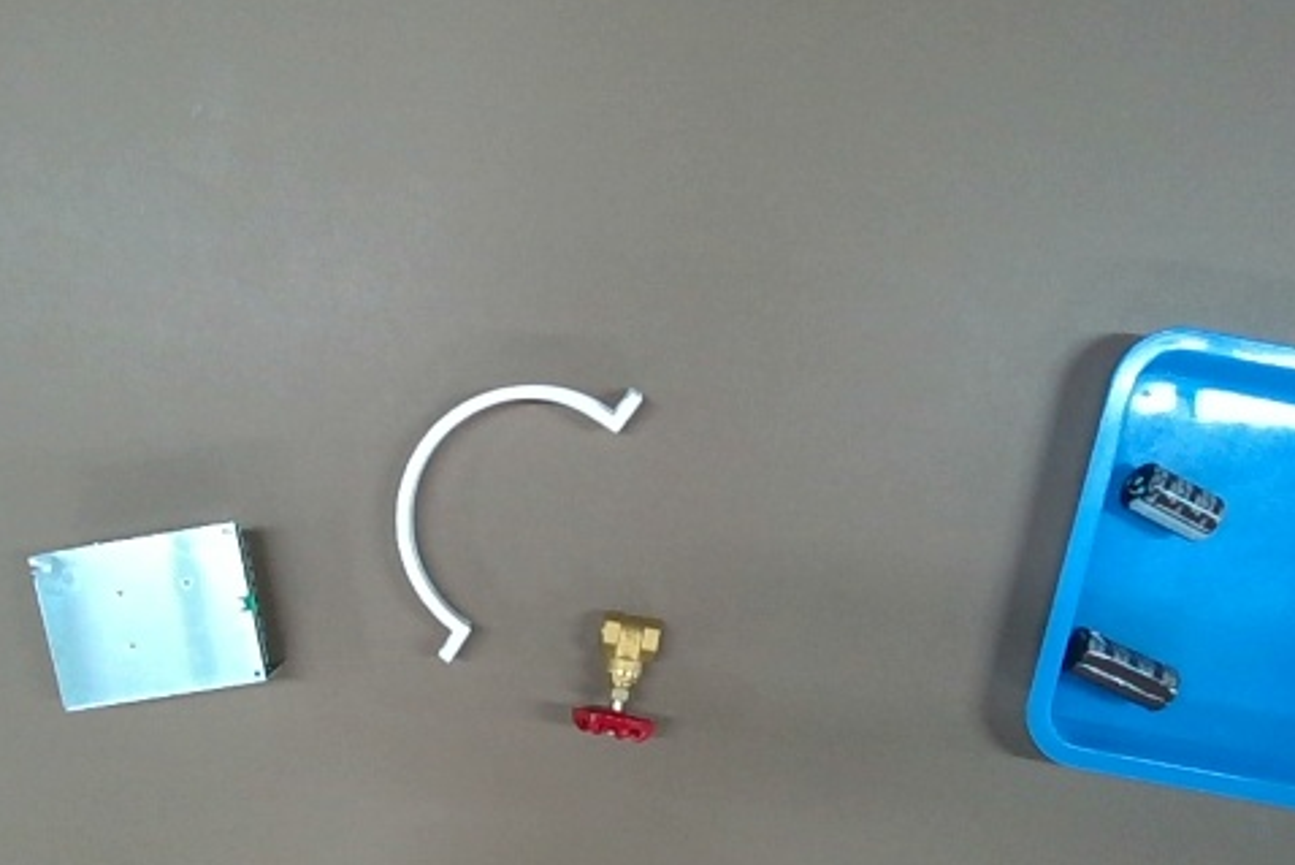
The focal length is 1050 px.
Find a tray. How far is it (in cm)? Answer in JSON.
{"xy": [1253, 597], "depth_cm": 63.8}
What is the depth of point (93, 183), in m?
0.632
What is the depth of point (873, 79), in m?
0.606
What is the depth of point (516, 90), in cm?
61.5
